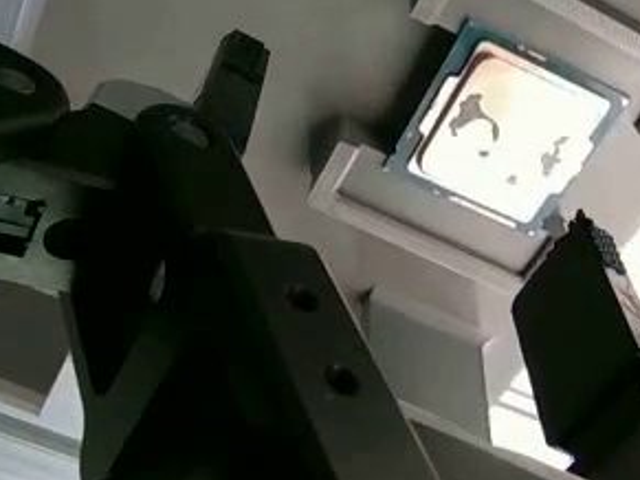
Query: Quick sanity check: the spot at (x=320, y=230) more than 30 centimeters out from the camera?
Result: No
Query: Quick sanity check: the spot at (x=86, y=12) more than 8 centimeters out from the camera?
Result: Yes
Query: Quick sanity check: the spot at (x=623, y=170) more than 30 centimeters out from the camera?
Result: No
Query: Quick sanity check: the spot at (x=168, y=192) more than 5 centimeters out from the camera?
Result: Yes
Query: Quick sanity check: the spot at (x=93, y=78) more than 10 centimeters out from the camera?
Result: Yes
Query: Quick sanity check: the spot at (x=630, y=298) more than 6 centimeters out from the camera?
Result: Yes
